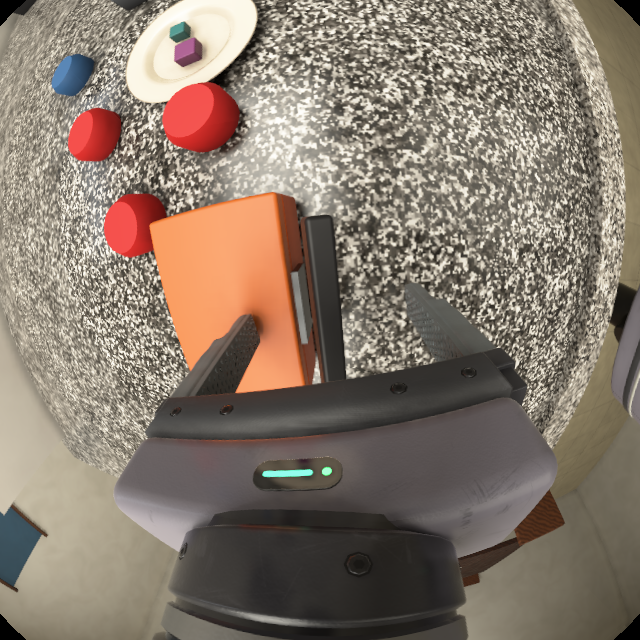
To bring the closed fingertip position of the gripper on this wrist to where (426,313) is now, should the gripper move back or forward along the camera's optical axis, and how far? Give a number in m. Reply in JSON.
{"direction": "back", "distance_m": 0.056}

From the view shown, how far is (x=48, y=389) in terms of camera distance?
0.422 m

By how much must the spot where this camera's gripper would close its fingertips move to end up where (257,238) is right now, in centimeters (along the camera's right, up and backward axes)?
(-4.9, 5.2, 1.6)

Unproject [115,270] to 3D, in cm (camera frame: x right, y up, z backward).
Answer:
(-27.2, 6.6, -27.0)

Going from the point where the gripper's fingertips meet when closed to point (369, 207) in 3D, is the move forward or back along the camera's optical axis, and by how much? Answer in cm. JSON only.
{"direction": "forward", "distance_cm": 4.1}

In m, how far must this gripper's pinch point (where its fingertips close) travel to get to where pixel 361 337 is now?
0.106

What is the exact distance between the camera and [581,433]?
1645mm

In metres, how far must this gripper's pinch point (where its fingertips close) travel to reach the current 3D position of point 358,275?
0.085

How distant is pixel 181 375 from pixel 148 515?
0.326 metres

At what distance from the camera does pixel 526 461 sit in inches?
1.33

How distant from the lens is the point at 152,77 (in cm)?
15.9

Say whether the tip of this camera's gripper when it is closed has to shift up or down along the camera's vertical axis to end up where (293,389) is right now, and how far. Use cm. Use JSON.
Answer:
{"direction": "down", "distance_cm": 2.5}

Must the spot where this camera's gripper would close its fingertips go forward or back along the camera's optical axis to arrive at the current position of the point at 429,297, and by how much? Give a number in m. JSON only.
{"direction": "back", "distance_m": 0.043}

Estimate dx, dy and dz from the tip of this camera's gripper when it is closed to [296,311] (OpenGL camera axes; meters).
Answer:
(-0.025, 0.002, -0.017)

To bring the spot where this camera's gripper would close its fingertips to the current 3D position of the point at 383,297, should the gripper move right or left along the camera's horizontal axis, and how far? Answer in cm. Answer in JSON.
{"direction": "right", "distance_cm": 5.8}

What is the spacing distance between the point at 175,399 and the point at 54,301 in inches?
19.26

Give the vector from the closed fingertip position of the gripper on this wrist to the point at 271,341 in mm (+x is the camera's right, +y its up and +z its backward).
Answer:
(-44, -21, -16)

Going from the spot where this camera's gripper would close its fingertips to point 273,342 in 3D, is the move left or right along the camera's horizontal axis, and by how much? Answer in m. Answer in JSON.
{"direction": "left", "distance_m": 0.043}

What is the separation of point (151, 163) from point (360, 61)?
246 millimetres

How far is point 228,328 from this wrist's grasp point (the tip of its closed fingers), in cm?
8.1
